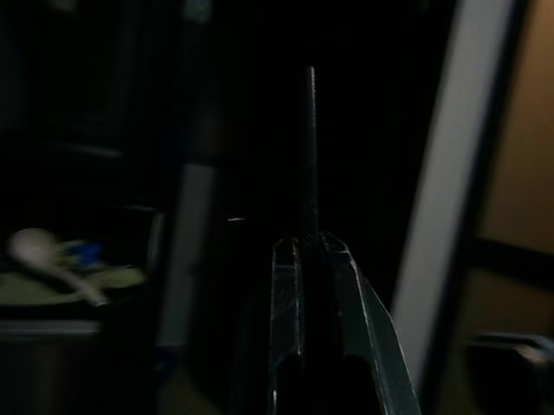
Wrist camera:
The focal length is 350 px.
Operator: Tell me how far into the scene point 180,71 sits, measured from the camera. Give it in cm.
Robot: Seen from the camera, point 180,71 lies at a depth of 87.6 cm.
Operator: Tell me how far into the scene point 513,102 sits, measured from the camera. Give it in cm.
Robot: The camera is separated from point 513,102 by 72.7 cm.
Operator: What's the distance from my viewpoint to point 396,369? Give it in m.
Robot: Point 396,369 sits 0.063 m from the camera.
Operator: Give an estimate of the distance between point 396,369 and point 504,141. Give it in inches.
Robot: The Euclidean distance from point 396,369 to point 504,141 measures 32.6 in.
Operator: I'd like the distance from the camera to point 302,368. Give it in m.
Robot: From the viewpoint of this photo, point 302,368 is 0.063 m away.
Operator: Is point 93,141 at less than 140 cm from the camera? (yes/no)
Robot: Yes.
